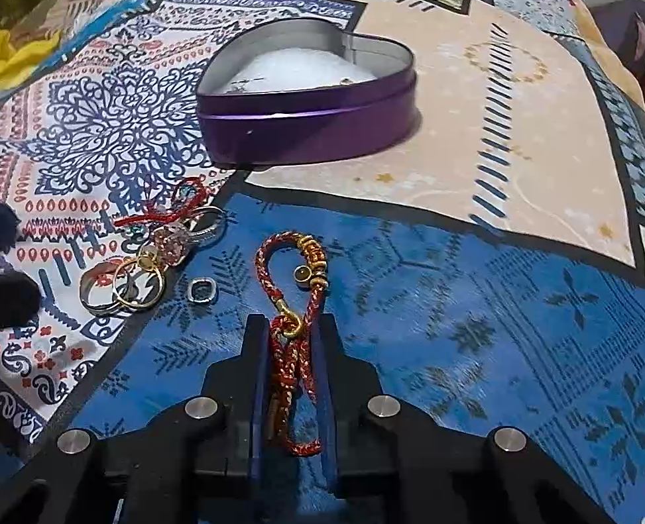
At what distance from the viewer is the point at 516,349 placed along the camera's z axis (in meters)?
0.109

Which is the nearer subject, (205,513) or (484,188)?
(205,513)

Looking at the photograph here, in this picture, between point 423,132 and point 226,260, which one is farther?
point 423,132

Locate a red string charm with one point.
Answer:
(170, 204)

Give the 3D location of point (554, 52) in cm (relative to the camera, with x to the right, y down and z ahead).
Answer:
(16.8, -14.1, 22.6)

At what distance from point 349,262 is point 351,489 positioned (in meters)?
0.080

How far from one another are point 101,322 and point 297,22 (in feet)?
0.613

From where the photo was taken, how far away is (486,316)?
0.117 meters

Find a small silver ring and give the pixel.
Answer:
(200, 287)

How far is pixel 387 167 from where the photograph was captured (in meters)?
0.161

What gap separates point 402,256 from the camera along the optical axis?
5.29 inches

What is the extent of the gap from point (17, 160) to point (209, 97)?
4.28 inches

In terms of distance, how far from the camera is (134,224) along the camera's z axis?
15.7 cm

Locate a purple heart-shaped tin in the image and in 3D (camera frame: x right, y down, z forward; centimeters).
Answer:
(311, 114), at (-0.4, -5.7, 15.3)

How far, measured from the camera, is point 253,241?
0.148m

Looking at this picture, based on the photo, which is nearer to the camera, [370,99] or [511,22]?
[370,99]

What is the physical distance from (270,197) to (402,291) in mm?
67

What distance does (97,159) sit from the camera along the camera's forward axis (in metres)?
0.172

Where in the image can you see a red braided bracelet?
(293, 293)

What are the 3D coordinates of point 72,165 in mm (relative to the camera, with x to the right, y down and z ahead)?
(-123, -46, 171)

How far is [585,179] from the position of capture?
14.9 cm
